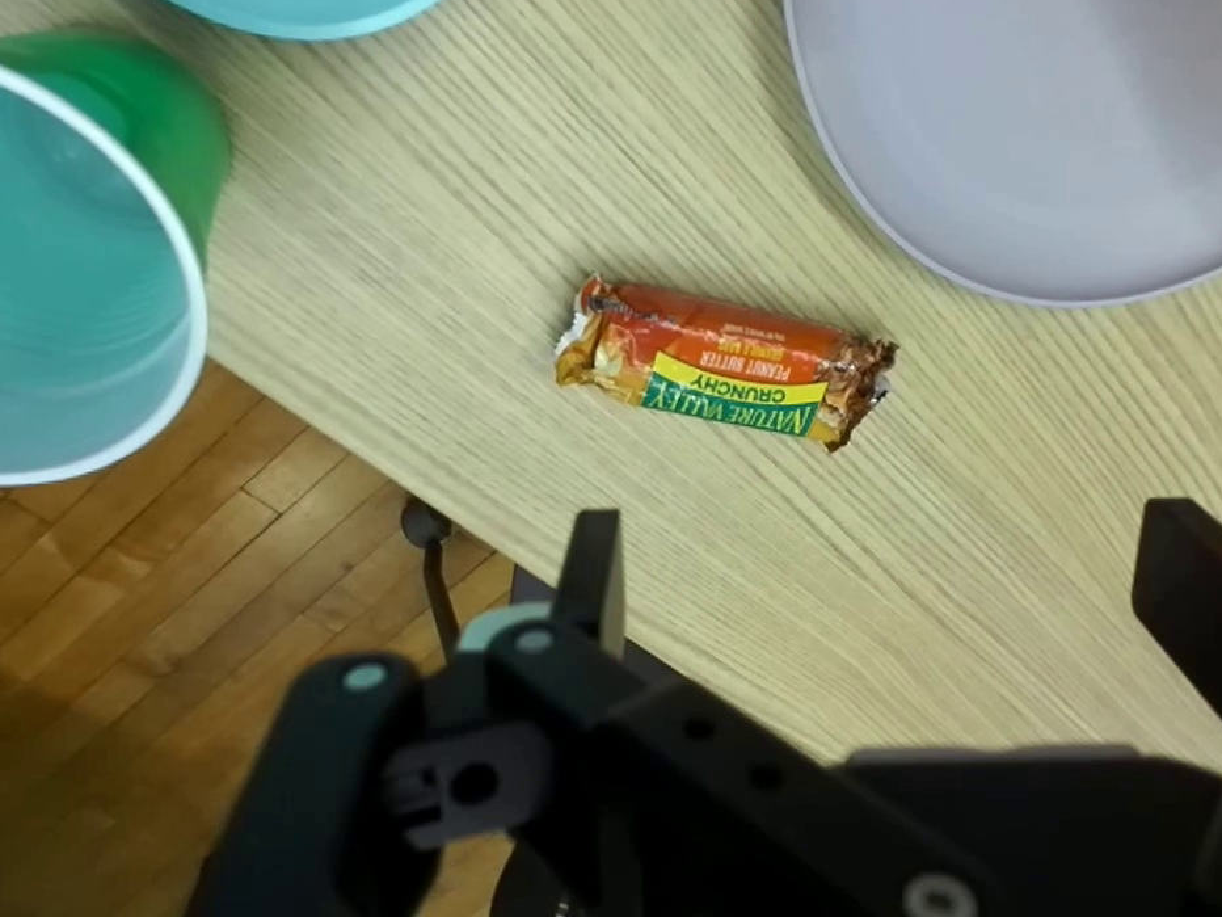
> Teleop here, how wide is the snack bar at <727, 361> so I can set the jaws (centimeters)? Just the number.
4.2
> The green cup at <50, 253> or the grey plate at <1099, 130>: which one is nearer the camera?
green cup
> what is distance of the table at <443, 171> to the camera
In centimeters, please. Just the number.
31.1
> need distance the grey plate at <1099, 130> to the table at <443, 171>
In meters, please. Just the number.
0.228
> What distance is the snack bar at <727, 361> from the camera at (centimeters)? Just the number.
33.7
